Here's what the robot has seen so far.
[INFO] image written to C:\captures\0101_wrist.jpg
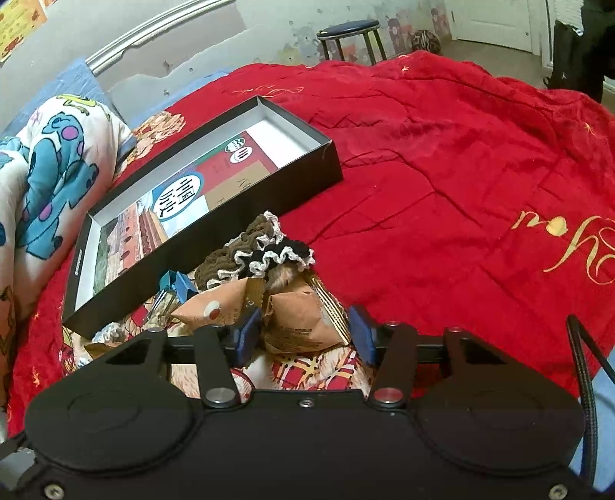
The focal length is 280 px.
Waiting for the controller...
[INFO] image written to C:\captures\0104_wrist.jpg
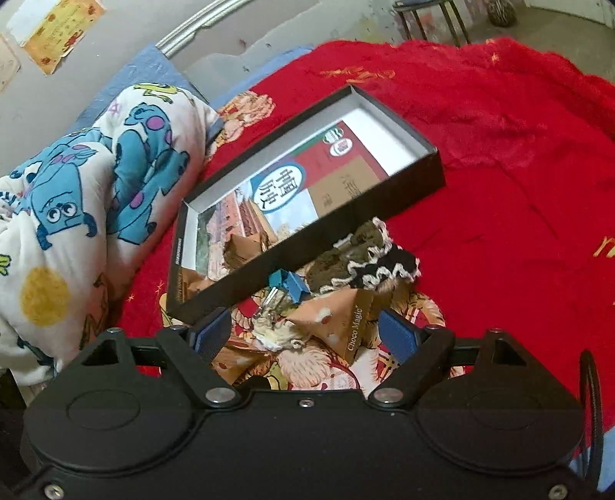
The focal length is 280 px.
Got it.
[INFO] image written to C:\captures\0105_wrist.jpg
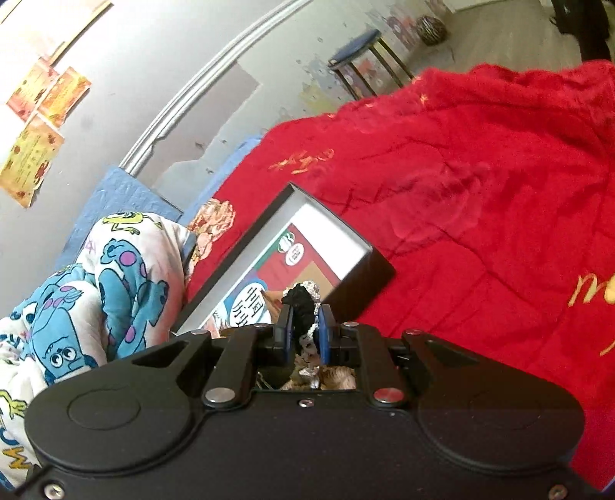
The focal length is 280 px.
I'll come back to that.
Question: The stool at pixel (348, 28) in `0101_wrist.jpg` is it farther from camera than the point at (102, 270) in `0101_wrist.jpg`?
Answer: yes

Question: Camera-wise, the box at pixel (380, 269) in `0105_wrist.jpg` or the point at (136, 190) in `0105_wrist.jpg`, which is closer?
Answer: the box at pixel (380, 269) in `0105_wrist.jpg`

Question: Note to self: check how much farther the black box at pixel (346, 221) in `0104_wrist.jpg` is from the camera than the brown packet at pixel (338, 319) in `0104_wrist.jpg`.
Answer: 2.1 inches

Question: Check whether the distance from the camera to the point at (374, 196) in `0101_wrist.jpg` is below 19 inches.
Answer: yes

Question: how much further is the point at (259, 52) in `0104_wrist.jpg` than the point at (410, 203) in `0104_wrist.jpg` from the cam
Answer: 32.2 inches

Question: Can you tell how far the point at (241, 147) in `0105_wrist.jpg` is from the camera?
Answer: 41.9 inches

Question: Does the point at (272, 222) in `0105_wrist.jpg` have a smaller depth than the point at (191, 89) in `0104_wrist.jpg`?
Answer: yes

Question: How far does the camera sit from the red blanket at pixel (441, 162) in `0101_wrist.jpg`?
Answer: 8.5 inches

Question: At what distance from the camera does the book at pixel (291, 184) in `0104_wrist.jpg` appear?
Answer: 13.8 inches

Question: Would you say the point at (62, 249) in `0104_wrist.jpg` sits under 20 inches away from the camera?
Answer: yes

